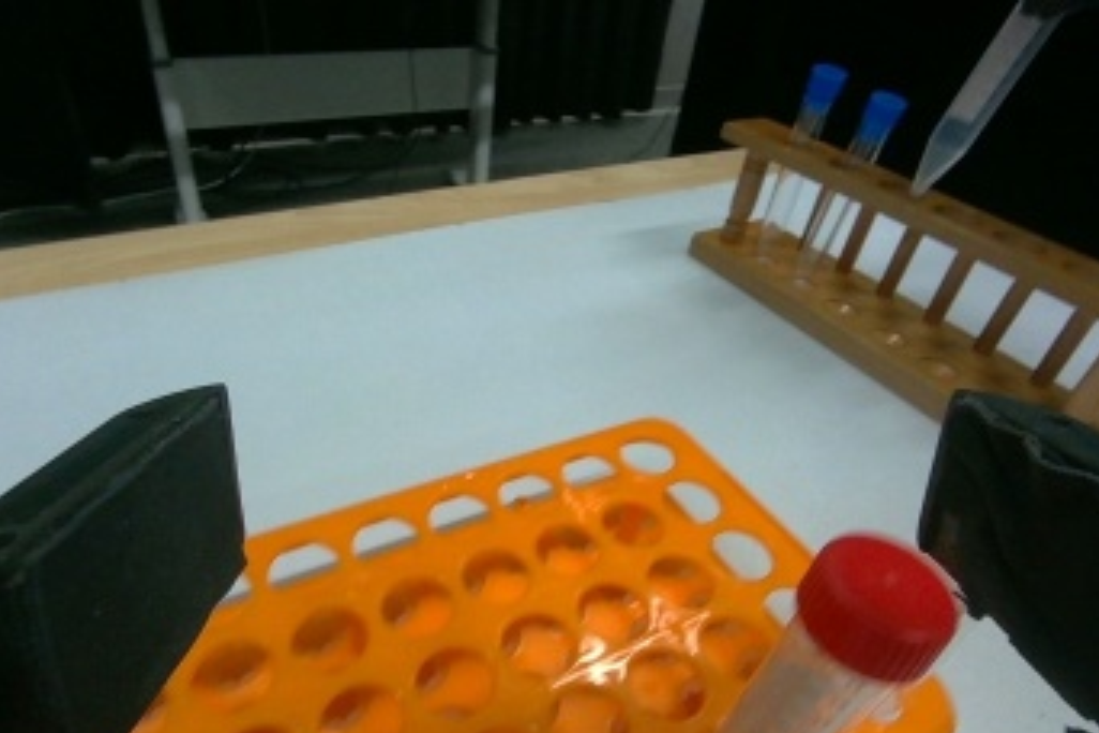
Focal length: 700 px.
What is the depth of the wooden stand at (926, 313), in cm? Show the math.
Real size ≈ 9.3 cm
Edge pixels: (893, 392), (972, 209)
Size in pixels = √((972 − 893)² + (392 − 209)²) = 199 px
Depth = focal length × real size ÷ size in pixels = 700 × 9.3 ÷ 199 = 32.7 cm
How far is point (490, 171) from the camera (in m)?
2.136
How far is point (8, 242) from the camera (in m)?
1.566
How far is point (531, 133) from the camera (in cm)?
243.2
